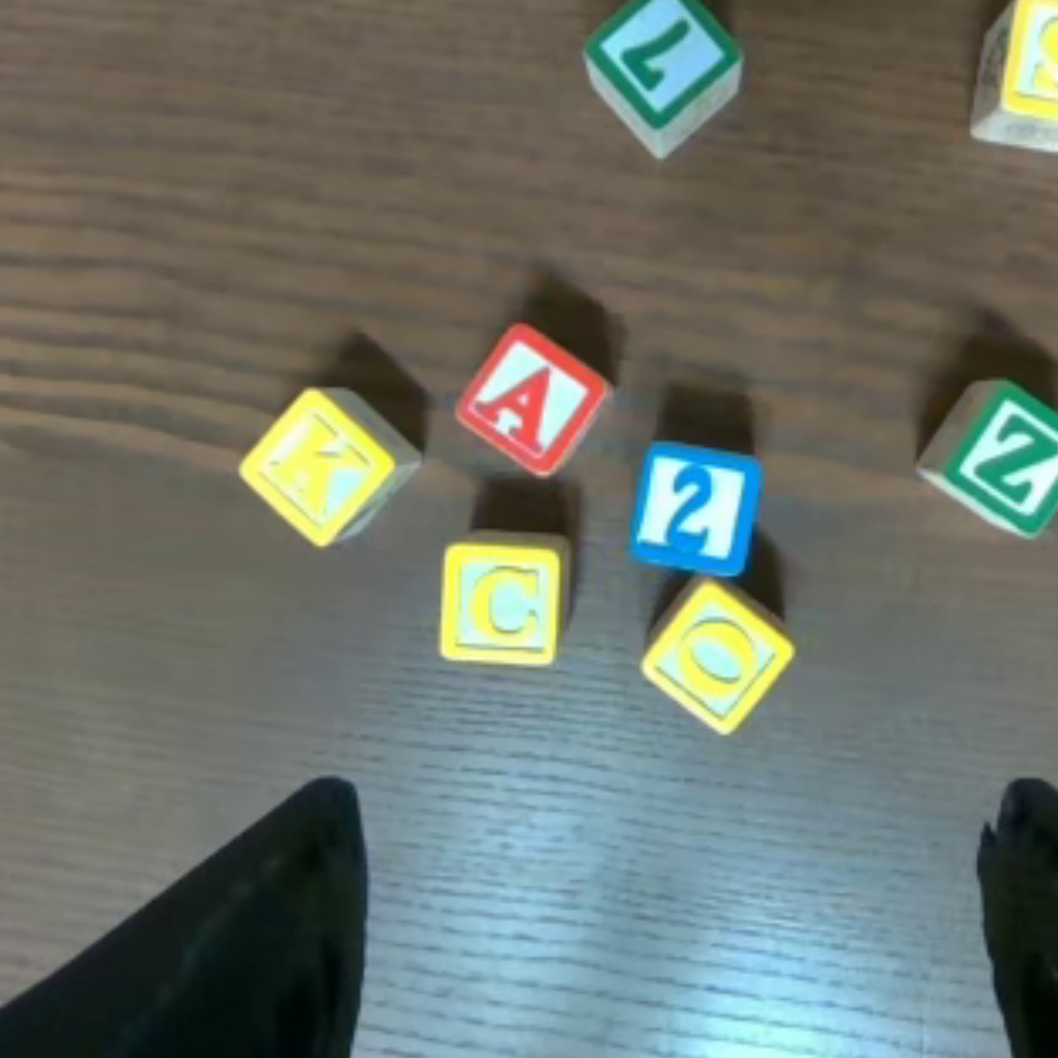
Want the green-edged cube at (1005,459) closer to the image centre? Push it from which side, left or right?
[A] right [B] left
A
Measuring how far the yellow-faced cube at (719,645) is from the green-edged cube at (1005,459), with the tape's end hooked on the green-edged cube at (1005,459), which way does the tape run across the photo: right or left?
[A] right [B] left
B
